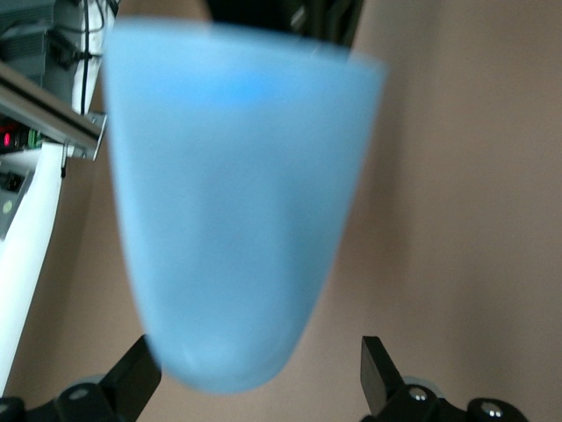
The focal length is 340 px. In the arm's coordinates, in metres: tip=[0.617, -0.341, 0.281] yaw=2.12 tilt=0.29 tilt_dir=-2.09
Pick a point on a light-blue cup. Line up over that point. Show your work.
Light-blue cup: pixel (241, 127)
Going straight down, the gripper lands at: (262, 343)
Error right in the image: about 0.000 m
Error up in the image: about 0.092 m
Image right, in the arm's axes = (cos(yaw), sin(yaw)) = (cos(2.12), sin(2.12)) = (-0.522, 0.853)
Image up, in the arm's axes = (-sin(yaw), cos(yaw)) = (-0.853, -0.522)
Move = error right * image right + error up * image up = 0.000 * (-0.522, 0.853) + 0.092 * (-0.853, -0.522) = (-0.078, -0.048) m
Goal = tip + move = (0.617, -0.341) + (-0.078, -0.048) = (0.539, -0.389) m
Length of the move = sqrt((-0.078)^2 + (-0.048)^2) = 0.092 m
Lined up before moving (within 0.02 m)? 0.092 >= 0.02, so no
